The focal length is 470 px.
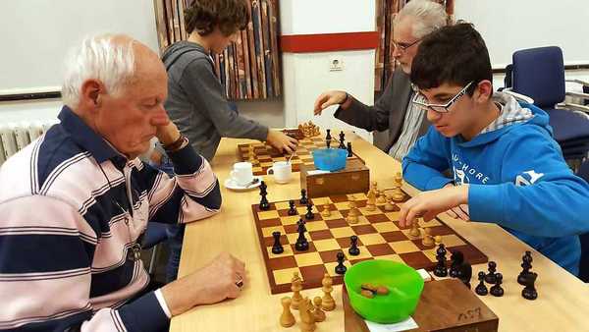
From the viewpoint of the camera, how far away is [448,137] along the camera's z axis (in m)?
1.71

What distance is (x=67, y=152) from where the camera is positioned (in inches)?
45.9

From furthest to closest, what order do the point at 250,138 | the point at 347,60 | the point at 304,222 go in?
the point at 347,60 → the point at 250,138 → the point at 304,222

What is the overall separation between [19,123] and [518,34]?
4.37 meters

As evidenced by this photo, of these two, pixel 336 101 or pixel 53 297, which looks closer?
pixel 53 297

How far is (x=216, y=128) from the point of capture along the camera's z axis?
2352mm

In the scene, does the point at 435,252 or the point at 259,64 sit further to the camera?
the point at 259,64

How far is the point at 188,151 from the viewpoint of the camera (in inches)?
65.5

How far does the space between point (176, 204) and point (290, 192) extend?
0.47m

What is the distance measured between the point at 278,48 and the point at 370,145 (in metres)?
1.64

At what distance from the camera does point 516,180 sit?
1.42m

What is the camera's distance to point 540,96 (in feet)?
12.7

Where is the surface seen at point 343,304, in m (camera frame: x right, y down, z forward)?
(0.11, 0.32, 1.07)

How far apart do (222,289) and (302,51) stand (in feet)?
8.41

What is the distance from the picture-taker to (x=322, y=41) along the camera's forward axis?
3424 mm

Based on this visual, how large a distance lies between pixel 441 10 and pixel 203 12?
1.15 m

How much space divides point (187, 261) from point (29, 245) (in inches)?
18.2

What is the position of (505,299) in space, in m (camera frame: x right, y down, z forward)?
(0.51, 0.32, 1.12)

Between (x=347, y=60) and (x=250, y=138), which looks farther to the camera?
(x=347, y=60)

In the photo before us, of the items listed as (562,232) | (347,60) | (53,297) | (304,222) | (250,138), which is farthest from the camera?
(347,60)

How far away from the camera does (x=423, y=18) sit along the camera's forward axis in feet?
7.16

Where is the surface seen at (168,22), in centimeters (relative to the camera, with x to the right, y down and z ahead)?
(-97, -110, 357)

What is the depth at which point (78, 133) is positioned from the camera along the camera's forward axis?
1.19m
